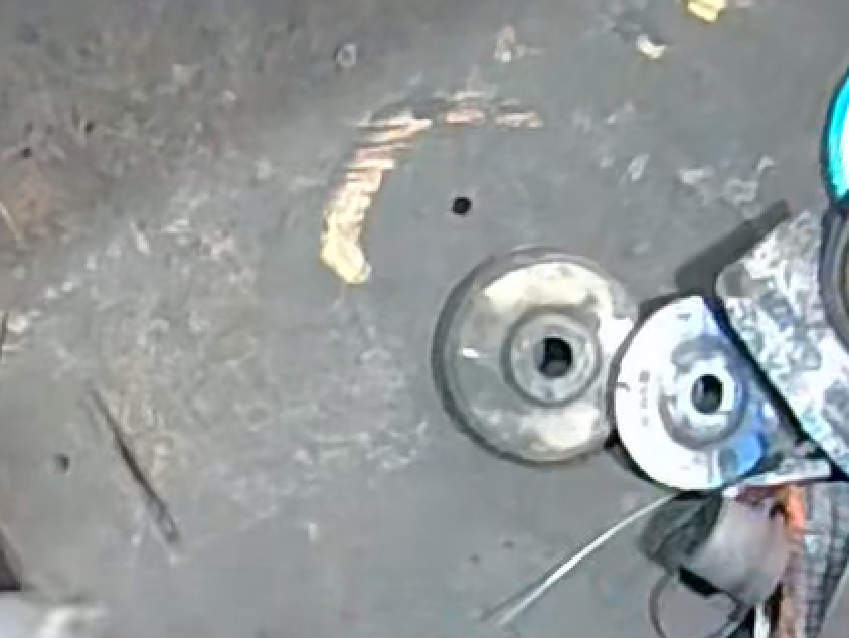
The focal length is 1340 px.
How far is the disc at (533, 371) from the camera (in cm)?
52.5
